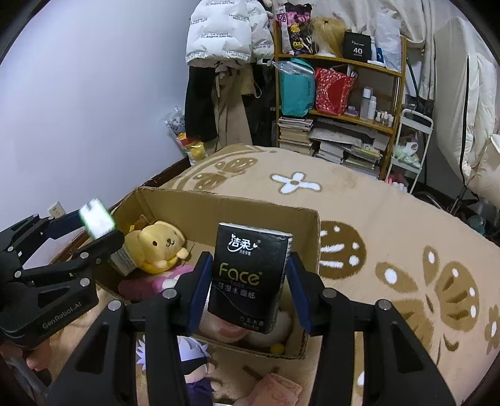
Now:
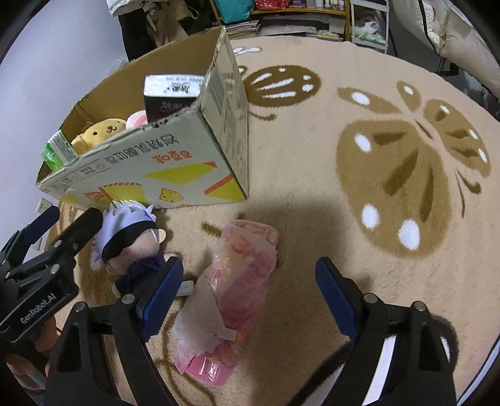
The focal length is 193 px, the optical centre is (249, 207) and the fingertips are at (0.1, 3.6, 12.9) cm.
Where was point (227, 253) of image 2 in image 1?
[266, 398]
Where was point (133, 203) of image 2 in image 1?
[192, 340]
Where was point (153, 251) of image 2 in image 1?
[201, 378]
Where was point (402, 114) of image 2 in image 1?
[417, 291]
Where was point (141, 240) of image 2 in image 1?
[196, 371]
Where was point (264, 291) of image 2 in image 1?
out of view
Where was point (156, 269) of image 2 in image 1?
[203, 392]
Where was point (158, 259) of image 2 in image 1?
[205, 385]
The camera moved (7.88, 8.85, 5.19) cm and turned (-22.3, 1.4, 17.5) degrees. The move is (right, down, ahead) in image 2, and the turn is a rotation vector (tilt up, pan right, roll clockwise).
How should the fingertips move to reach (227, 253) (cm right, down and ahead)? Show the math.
In image 1: (266, 398)
Lens distortion: too large to triangulate
Depth by eye ~ 13.3 cm
Right of the camera = (x - centre x) * depth / focal length = (227 - 249) * 13.3 / 193 = -1.5 cm
Down from the camera = (y - centre y) * depth / focal length = (253 - 207) * 13.3 / 193 = 3.2 cm
Offset = (right, down, depth) - fingertips = (-1.5, 3.2, 13.3) - (0.1, 3.6, 12.9) = (-1.6, -0.4, 0.4) cm
Between the fingers? yes
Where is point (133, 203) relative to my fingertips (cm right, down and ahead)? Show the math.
In image 1: (192, 340)
Lens distortion: too large to triangulate
Depth by eye ~ 16.0 cm
Right of the camera ~ -11.0 cm
Down from the camera ~ -0.4 cm
Offset = (right, down, depth) - fingertips = (-11.0, -0.4, 16.0) - (0.1, 3.6, 12.9) = (-11.1, -4.0, 3.1) cm
Between the fingers? no
